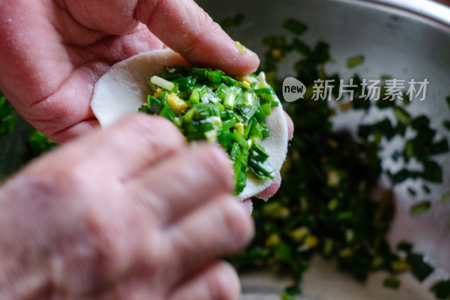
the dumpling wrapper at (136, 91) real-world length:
8.3cm.
